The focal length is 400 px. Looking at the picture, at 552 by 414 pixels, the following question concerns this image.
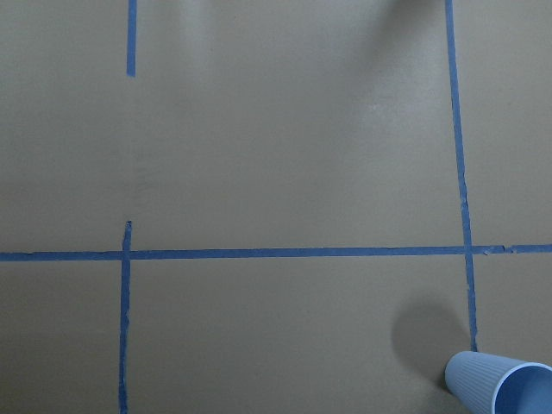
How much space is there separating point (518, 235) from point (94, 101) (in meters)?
0.53

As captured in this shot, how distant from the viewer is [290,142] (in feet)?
1.56

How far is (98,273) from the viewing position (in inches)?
17.16

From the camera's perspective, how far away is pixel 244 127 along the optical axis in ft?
1.55

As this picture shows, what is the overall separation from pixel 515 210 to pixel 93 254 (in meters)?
0.50

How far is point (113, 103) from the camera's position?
0.46 metres

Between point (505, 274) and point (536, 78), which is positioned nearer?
point (505, 274)

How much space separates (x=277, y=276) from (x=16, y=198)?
11.72 inches

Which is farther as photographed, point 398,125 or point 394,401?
point 398,125

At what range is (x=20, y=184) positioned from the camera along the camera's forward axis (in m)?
0.44

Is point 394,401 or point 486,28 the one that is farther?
point 486,28

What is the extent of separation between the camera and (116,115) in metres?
0.46

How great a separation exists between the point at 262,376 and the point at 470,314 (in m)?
0.26

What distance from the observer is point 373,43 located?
19.80 inches

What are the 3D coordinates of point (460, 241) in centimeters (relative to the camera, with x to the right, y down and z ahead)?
(22.2, 3.9, 48.5)

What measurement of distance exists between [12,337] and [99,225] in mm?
145

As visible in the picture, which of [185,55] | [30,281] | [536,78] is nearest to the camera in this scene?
[30,281]

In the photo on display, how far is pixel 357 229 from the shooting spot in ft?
1.55

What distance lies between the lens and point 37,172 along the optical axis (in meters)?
0.44

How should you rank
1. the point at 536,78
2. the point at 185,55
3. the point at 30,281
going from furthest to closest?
the point at 536,78
the point at 185,55
the point at 30,281

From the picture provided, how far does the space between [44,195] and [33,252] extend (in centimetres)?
6.3

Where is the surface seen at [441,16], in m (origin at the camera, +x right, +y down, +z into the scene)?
(0.213, -0.249, 0.518)

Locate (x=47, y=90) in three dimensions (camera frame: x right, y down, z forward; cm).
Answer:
(-25.9, -13.5, 45.3)
